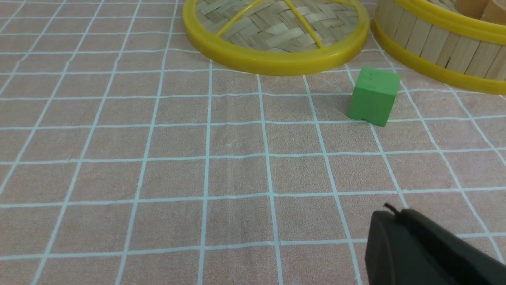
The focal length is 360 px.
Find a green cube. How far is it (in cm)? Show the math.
Position in the image: (378, 82)
Edges: (367, 121), (381, 70)
Span in the image = √((381 - 367)² + (121 - 70)²) = 53 px
True span ≈ 4.5 cm
Distance = focal length · true span / span in the image = 360 · 4.5 / 53 = 30.6 cm
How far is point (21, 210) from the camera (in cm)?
23.6
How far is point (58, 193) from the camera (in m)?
0.247
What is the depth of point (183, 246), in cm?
22.3
